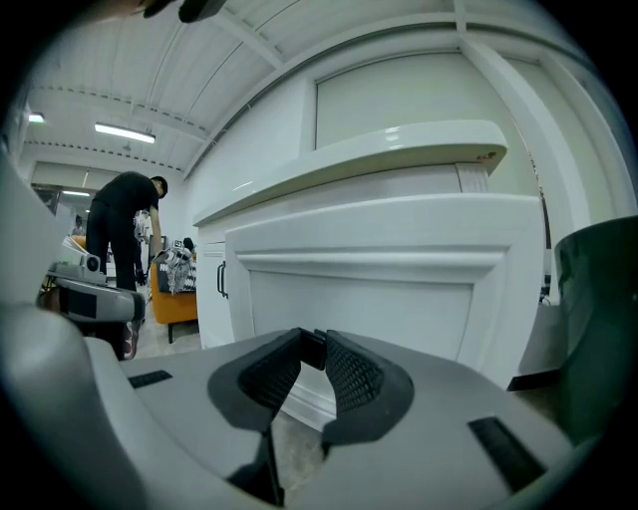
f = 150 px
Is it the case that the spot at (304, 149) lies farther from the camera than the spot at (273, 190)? Yep.
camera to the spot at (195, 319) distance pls The spot at (195, 319) lies at roughly 88 centimeters from the camera.
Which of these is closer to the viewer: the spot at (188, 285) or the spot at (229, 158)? In the comparison between the spot at (188, 285) and the spot at (229, 158), the closer to the camera is the spot at (188, 285).
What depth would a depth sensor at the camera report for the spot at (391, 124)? The depth of the spot at (391, 124) is 80 centimeters.
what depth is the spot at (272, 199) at Looking through the camera, the spot at (272, 199) is about 36 centimeters away.
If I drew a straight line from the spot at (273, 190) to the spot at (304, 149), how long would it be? Measured point to point, the spot at (273, 190) and the spot at (304, 149) are 94 centimeters apart.
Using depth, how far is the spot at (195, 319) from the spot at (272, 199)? Taking depth into account, the spot at (195, 319) and the spot at (272, 199) are 110 centimeters apart.
